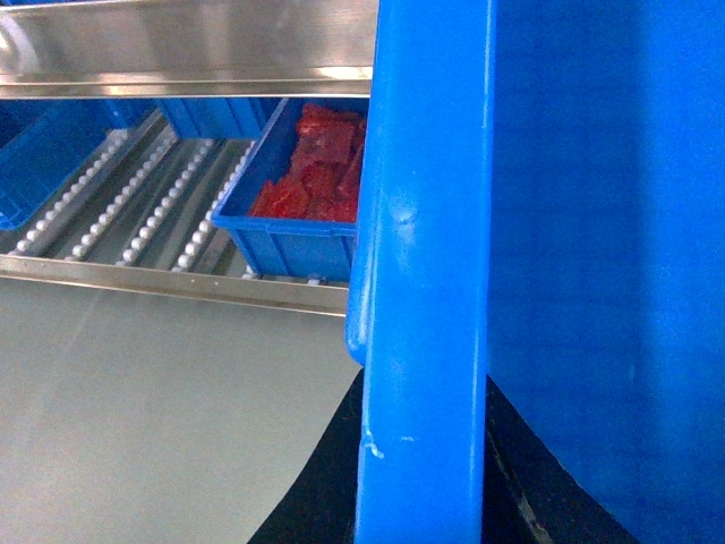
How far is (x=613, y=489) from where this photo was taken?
0.620 ft

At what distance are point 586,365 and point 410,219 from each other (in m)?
0.170

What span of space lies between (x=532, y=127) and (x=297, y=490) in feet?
0.717

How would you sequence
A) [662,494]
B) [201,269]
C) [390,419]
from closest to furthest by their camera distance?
[390,419]
[662,494]
[201,269]

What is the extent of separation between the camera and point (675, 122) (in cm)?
21.9

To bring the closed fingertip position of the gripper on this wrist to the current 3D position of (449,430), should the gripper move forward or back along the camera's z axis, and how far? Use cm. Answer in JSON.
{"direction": "back", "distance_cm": 3.9}

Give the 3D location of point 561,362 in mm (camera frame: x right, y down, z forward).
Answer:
(84, 36, 205)

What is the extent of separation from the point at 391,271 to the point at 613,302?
0.584 feet

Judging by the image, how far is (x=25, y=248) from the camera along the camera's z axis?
3.682 feet

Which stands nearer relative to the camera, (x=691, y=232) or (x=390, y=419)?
(x=390, y=419)

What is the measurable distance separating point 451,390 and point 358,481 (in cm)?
1.8

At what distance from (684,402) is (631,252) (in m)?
0.069

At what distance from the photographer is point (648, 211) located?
0.698ft

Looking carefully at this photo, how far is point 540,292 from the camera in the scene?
0.702 ft

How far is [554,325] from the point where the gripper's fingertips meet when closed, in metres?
0.133

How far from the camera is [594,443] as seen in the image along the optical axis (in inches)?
7.61

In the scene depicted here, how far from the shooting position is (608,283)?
0.210 metres

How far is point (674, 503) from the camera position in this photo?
0.186 meters

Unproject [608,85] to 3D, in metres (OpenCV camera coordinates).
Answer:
(0.118, -0.099, 0.229)

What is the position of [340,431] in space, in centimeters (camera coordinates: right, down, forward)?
(-0.5, 2.4, 7.5)

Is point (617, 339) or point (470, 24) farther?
point (617, 339)

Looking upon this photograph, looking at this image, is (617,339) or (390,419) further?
(617,339)

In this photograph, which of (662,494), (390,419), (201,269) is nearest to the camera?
(390,419)

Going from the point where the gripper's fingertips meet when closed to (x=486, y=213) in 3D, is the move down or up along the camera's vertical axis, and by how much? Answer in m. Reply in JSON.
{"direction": "up", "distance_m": 0.033}

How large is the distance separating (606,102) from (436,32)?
197 millimetres

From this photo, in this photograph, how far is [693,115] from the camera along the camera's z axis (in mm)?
219

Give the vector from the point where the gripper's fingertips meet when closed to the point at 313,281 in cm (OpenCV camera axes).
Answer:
(-13.6, -2.5, 87.8)
